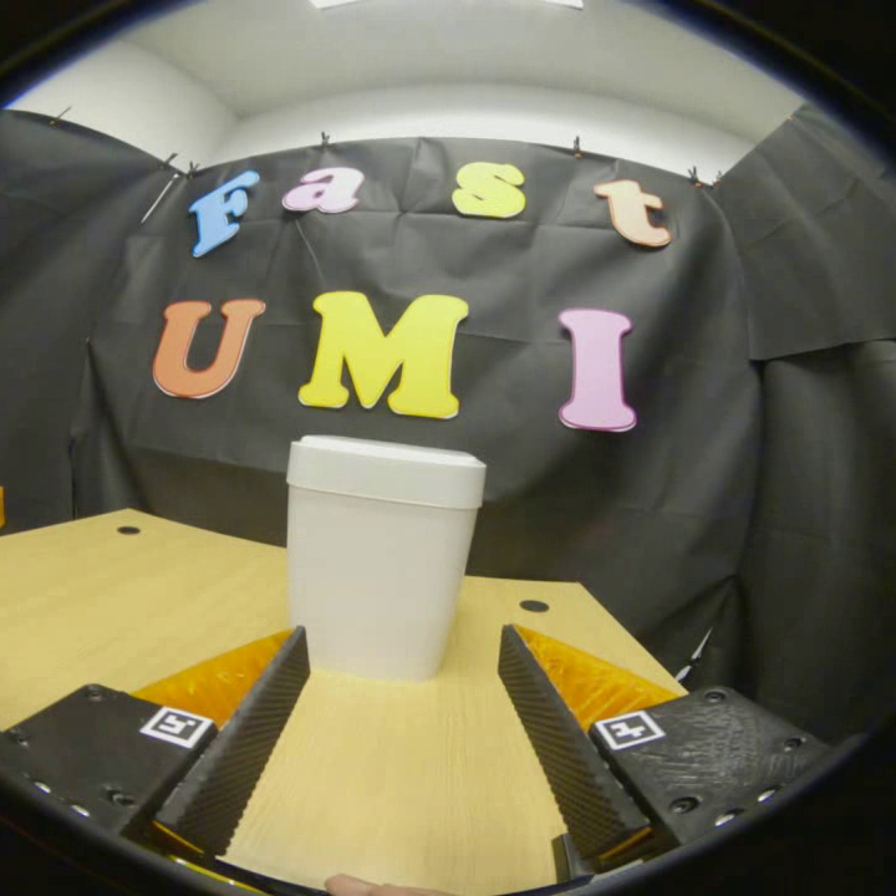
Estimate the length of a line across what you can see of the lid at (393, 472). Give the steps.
True size ≈ 19.1 cm
Endpoints: (290, 459), (482, 484)
Apparent size = √((482 − 290)² + (484 − 459)²) = 194 px
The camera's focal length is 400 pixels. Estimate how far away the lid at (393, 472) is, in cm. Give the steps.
Distance from the camera = focal length × true size ÷ apparent size = 400 × 19.1 ÷ 194 = 39.4 cm
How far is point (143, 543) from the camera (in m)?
0.697
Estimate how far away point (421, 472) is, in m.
0.370
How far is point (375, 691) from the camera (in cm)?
38.2
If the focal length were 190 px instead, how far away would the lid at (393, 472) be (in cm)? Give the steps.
Distance from the camera = focal length × true size ÷ apparent size = 190 × 19.1 ÷ 194 = 18.7 cm
